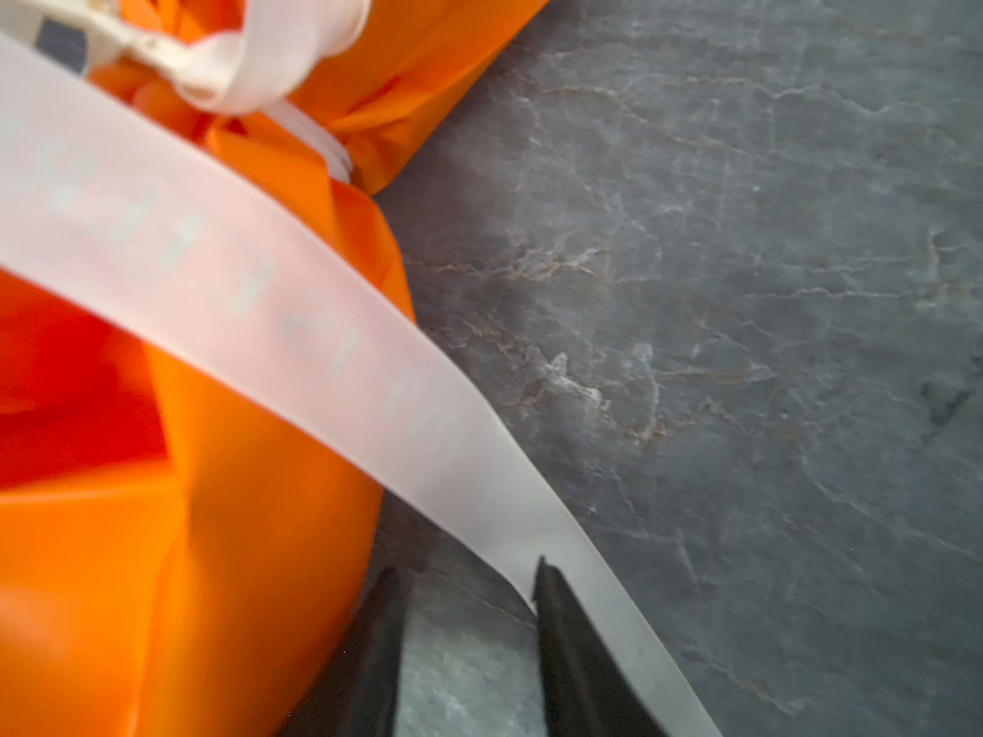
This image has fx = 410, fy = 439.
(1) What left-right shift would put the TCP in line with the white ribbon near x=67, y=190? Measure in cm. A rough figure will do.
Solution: Left by 5 centimeters
